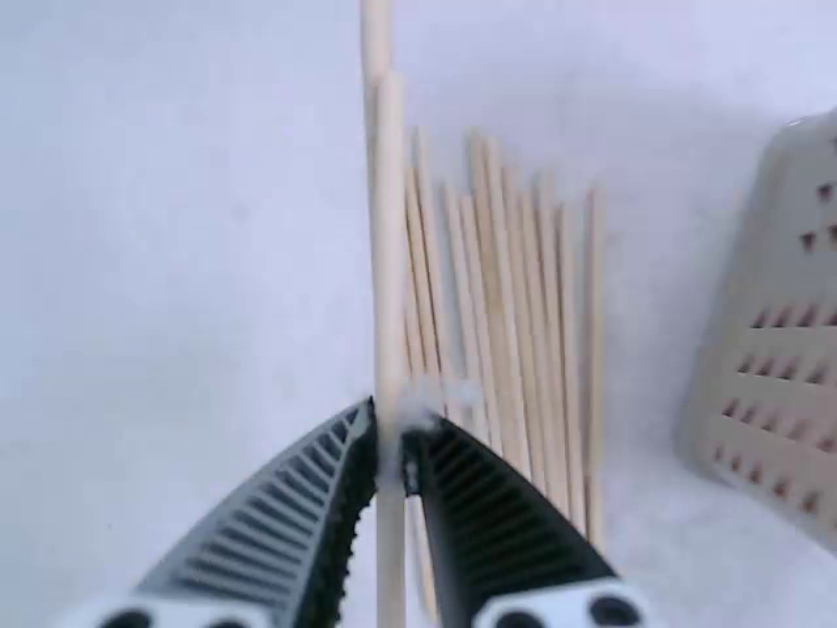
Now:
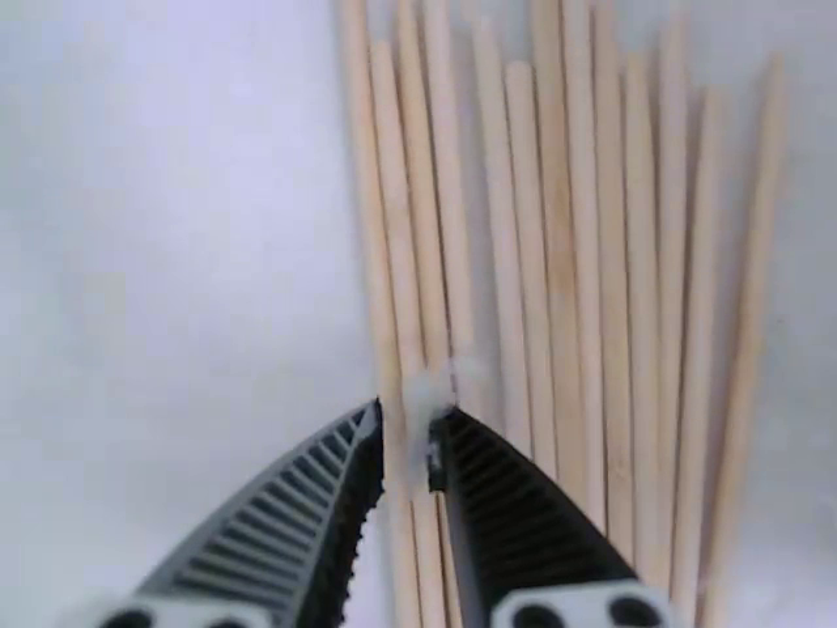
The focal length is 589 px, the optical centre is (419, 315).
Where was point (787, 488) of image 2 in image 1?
[631, 416]
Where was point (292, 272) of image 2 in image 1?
[353, 304]
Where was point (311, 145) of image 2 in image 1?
[364, 238]
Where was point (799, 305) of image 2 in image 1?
[623, 312]
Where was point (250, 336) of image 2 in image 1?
[330, 340]
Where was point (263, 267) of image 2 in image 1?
[338, 302]
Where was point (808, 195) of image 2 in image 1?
[621, 254]
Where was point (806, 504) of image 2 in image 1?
[643, 425]
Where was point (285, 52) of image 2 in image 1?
[351, 194]
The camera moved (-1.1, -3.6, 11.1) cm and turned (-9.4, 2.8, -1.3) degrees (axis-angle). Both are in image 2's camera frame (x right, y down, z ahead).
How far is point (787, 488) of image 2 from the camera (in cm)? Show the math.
In image 1: (631, 416)
Lens distortion: small
With the camera's turn undone = (631, 416) rotated by (9.4, -2.8, 1.3) degrees = (595, 322)
Parallax in x = 595 - 787 = -192 px
Pixels from centre = 595 - 419 = 176 px
Depth = (focal length * move right - pixels from centre * move ahead) / parallax = (589 * (-1.1) - 176 * 11.1) / (-192) = (-647.9 - 1953.6) / (-192) = -2601.5 / (-192) = 13.5 cm
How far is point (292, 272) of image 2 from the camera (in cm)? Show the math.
In image 1: (353, 304)
Lens distortion: small
With the camera's turn undone = (353, 304) rotated by (9.4, -2.8, 1.3) degrees = (324, 204)
Parallax in y = 204 - 272 = -68 px
Pixels from centre = 204 - 315 = -111 px
Depth = (focal length * move down - pixels from centre * move ahead) / parallax = (589 * (-3.6) - (-111) * 11.1) / (-68) = (-2120.4 - (-1232.1)) / (-68) = -888.3 / (-68) = 13.1 cm
